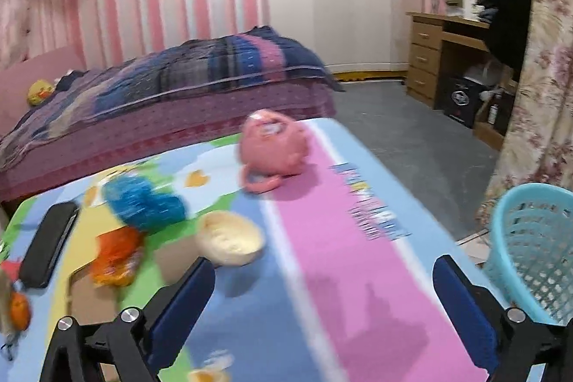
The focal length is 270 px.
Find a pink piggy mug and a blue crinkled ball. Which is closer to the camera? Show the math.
Pink piggy mug: at (274, 149), depth ≈ 30.3 cm
Blue crinkled ball: at (142, 202), depth ≈ 23.8 cm
Comparison: 23.8 < 30.3
Closer: blue crinkled ball
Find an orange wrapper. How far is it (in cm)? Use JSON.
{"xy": [116, 256], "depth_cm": 20.7}
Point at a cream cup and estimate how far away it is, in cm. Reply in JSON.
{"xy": [230, 237], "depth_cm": 23.2}
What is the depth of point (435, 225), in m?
0.268
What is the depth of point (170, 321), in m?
0.068
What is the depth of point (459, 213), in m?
0.985
